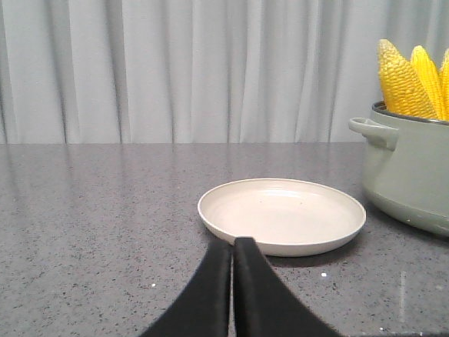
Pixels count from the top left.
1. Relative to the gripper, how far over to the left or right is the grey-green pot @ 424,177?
Just about 21.4cm right.
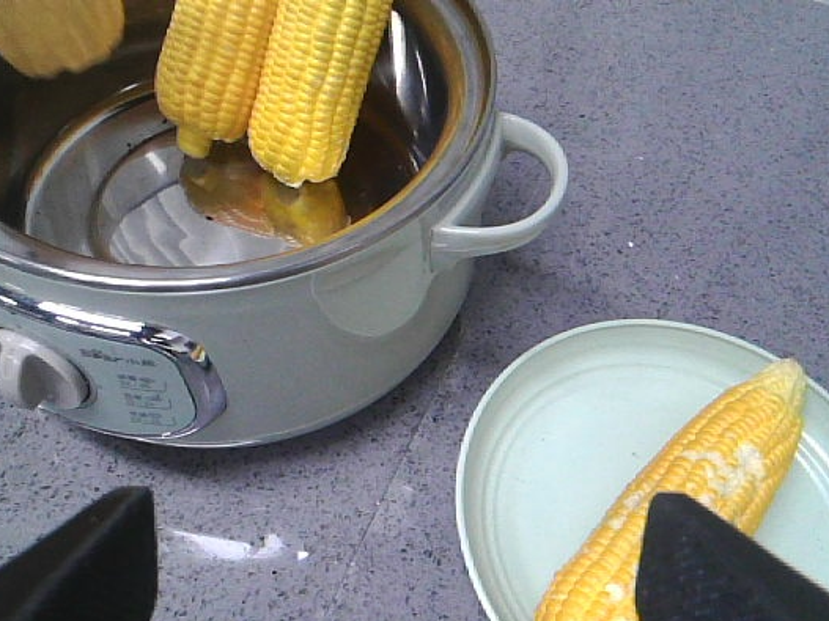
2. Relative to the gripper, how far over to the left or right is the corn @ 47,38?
Just about 14.0cm left.
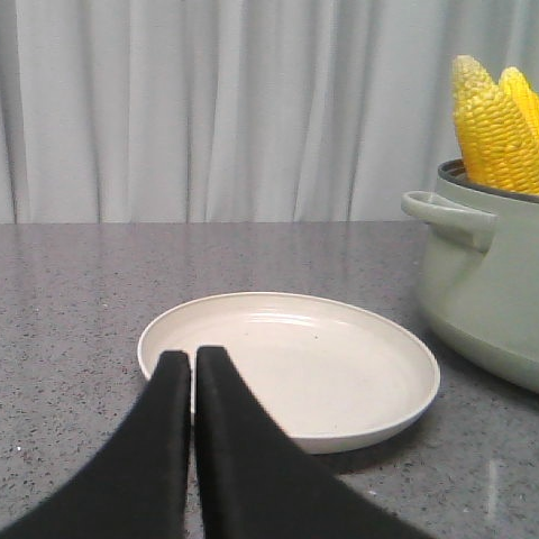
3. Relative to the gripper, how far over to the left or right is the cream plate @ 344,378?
Just about 10.8cm right.
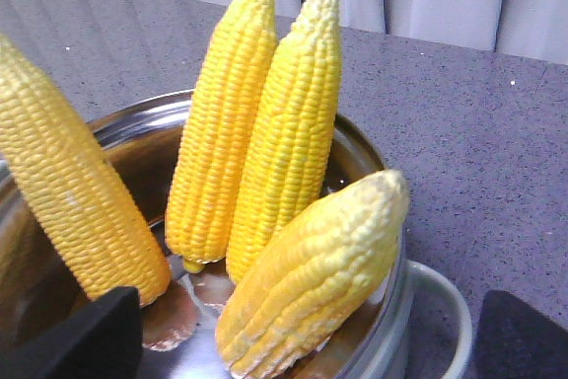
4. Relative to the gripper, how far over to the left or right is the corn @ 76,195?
Just about 13.1cm left.
